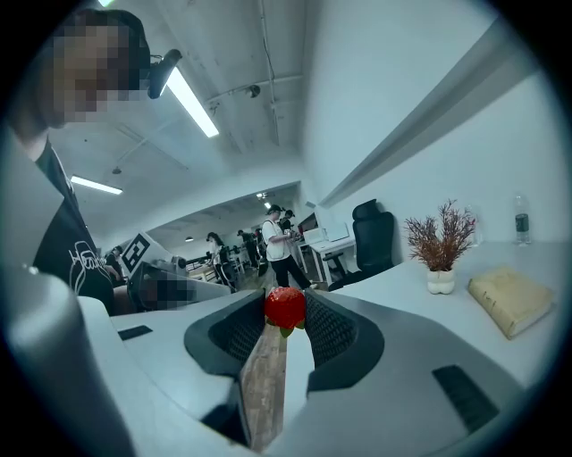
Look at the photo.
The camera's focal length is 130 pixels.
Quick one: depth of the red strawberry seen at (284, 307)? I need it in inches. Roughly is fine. 4 inches
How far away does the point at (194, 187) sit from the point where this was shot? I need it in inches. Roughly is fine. 114 inches
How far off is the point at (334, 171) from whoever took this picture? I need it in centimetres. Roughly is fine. 155 centimetres
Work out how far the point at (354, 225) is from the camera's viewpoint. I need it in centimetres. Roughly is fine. 143 centimetres
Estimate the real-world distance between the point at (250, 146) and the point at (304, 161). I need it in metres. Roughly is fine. 1.33 metres
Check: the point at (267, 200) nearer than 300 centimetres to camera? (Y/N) N
